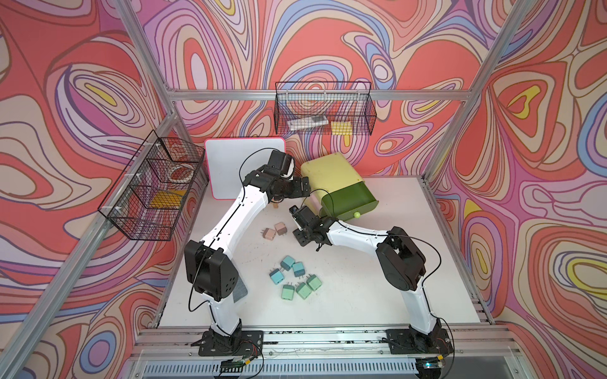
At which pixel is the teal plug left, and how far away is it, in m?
(276, 274), 0.876 m
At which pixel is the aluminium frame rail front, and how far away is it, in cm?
(174, 342), 76.5 cm
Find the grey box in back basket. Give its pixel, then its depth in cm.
(314, 120), 89.9 cm
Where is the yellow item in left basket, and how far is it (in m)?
(161, 199), 0.727 m
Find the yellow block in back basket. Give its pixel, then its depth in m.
(346, 126), 0.919 m
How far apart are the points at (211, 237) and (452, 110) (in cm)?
105.4
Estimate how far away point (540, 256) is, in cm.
66.0
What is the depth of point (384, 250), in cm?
52.7
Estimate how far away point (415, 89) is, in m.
0.916
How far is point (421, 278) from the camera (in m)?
0.569
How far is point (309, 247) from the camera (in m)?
0.981
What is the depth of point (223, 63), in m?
0.842
